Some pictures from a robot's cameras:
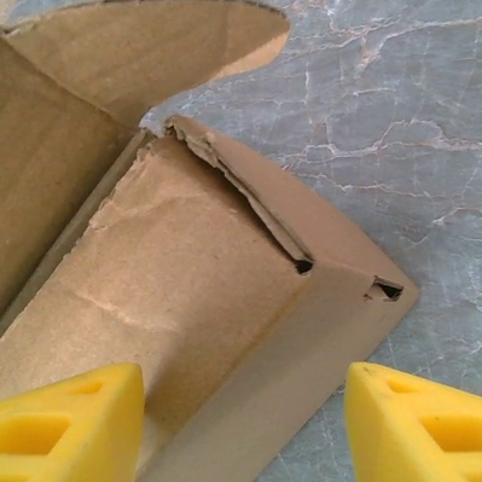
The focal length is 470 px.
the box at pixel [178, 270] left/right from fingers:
0.6 inches to the left
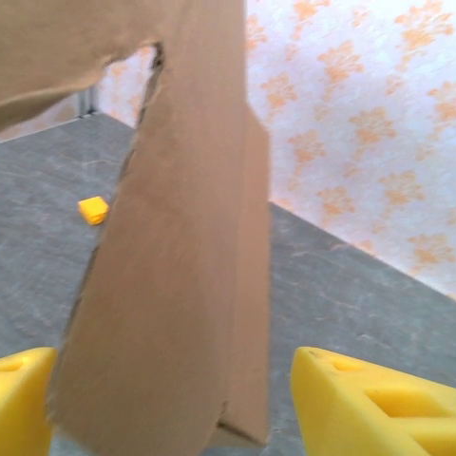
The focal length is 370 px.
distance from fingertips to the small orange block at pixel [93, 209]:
17.4 inches
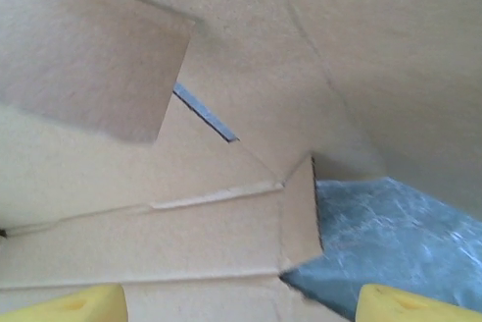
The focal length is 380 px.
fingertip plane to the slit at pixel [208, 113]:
3.2 inches
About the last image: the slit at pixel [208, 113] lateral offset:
0.5 inches to the left
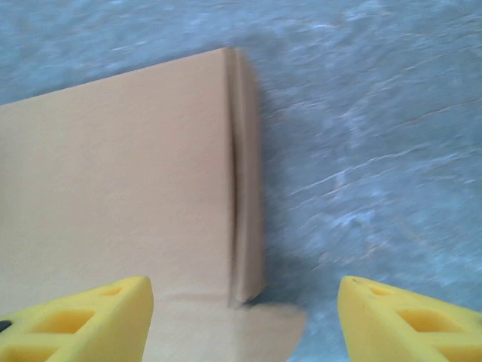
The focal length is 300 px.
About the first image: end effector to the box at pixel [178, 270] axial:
0.9 inches
